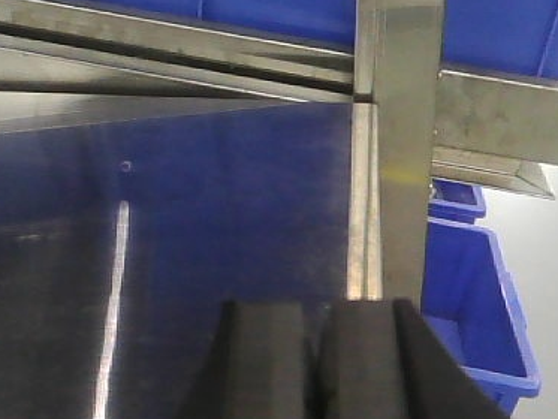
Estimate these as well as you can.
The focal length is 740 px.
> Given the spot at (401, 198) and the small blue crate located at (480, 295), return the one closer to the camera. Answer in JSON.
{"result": "spot at (401, 198)"}
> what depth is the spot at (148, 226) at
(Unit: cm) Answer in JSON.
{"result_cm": 41.6}
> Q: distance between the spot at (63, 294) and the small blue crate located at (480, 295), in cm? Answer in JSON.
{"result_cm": 107.3}
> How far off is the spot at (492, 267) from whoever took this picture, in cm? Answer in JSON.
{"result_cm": 130.9}
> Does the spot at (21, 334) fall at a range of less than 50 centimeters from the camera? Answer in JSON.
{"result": true}
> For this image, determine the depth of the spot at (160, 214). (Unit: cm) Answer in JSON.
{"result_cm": 42.9}
